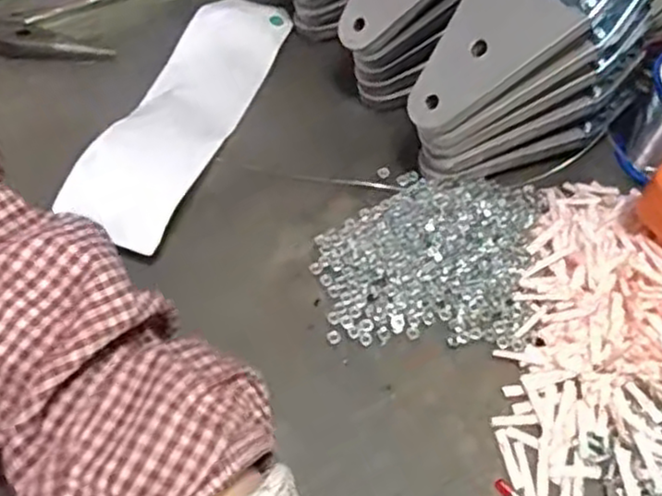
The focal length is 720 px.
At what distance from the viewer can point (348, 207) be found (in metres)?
0.415

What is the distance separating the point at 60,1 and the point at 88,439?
1.344ft

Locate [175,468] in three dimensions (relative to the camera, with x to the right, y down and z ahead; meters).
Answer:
(-0.039, 0.055, 0.182)

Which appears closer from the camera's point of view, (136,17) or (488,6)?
(488,6)

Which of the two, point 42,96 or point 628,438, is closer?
point 628,438

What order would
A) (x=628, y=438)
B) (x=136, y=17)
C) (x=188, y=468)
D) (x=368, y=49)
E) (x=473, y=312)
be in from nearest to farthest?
(x=188, y=468)
(x=628, y=438)
(x=473, y=312)
(x=368, y=49)
(x=136, y=17)

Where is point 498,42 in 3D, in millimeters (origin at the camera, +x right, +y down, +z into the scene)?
(86, -105, 363)

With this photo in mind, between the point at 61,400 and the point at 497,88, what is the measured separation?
0.261m

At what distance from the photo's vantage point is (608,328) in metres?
0.361

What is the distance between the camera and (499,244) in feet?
1.278

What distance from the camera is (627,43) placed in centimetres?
38.5

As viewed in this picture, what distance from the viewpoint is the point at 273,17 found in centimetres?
49.3

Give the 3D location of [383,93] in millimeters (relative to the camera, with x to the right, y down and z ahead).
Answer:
(33, -97, 449)

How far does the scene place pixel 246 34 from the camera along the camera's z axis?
47.7cm

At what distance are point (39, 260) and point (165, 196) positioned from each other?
18.5 centimetres

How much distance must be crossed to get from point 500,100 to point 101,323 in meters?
0.251

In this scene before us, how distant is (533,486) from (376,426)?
0.252 feet

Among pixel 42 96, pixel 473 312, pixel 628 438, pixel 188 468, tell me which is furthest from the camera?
pixel 42 96

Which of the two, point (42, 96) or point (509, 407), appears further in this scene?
point (42, 96)

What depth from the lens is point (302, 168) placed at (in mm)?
429

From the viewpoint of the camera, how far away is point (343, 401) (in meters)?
0.351

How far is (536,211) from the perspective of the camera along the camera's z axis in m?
0.404

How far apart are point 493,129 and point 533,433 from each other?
0.540 feet
